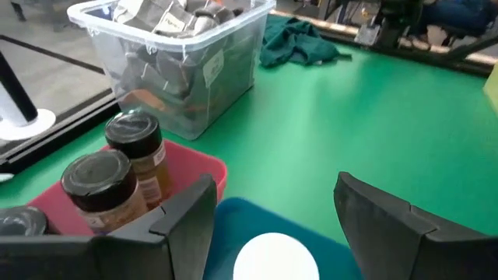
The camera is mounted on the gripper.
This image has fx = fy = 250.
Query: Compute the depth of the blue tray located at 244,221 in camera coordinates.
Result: roughly 22.3 cm
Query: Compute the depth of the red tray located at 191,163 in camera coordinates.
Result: roughly 26.0 cm
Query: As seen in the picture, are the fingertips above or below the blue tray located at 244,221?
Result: above
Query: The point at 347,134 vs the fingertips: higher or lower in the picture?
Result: higher
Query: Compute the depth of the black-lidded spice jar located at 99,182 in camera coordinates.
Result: roughly 16.9 cm
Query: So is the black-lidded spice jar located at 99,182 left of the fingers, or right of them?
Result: left
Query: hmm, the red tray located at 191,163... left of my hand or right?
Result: left
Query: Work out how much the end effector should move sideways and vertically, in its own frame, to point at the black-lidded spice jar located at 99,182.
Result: left 11.3 cm, down 2.8 cm
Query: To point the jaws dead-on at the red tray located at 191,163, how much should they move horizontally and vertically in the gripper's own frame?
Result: left 7.3 cm, down 5.4 cm
